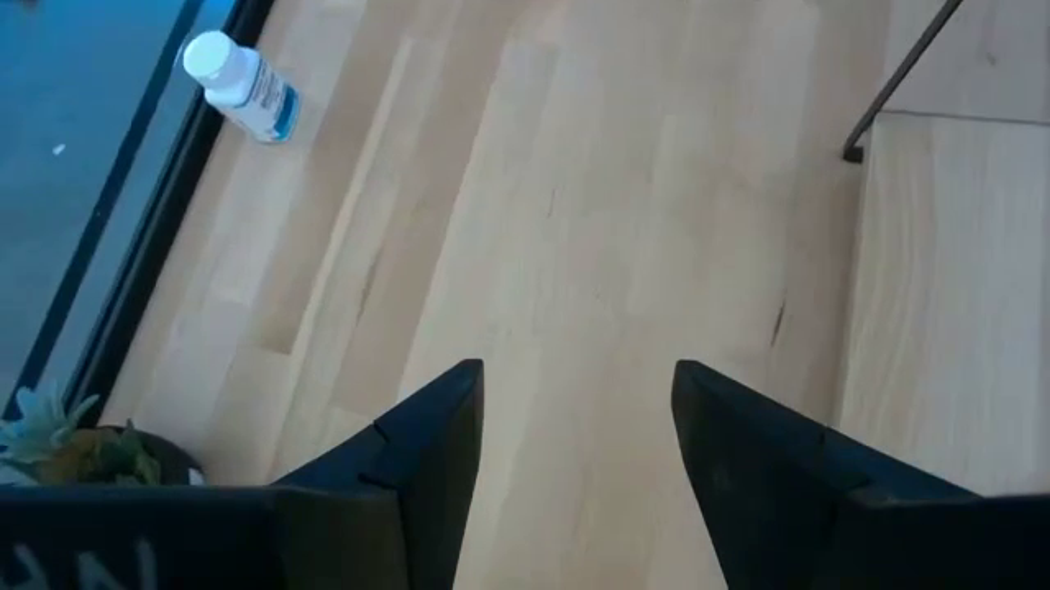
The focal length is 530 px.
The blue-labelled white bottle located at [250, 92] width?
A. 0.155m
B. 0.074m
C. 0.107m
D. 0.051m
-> D
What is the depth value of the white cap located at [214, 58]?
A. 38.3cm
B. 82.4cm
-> A
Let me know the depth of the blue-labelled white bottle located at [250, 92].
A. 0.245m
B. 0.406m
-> B
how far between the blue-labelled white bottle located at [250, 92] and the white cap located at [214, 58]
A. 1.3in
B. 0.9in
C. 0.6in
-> A
